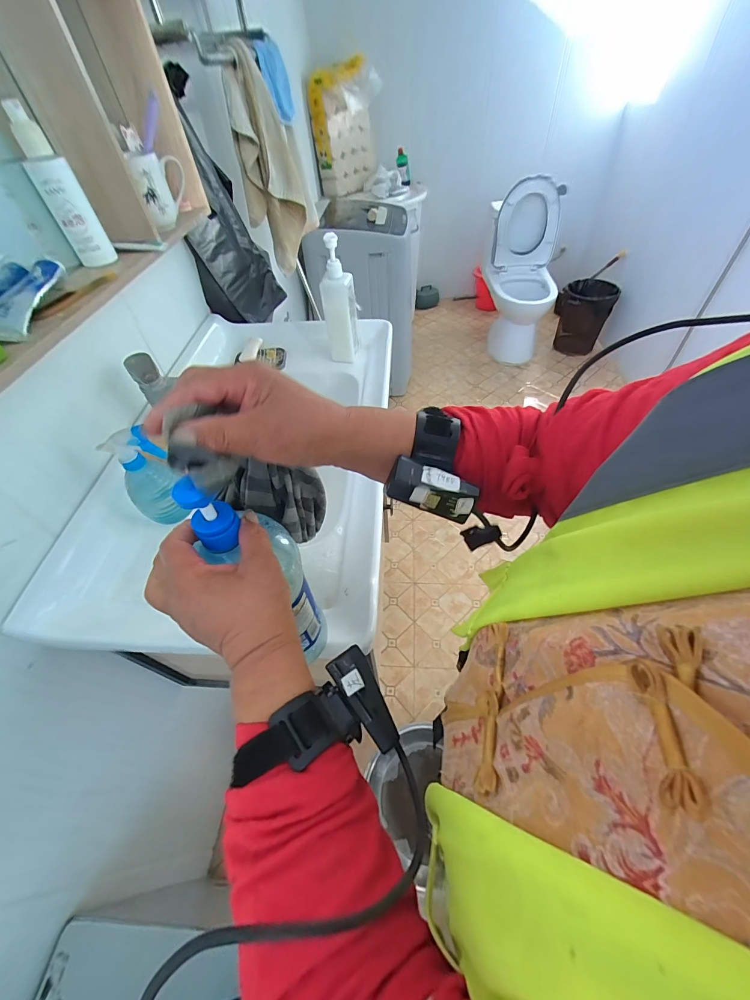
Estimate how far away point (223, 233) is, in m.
0.735
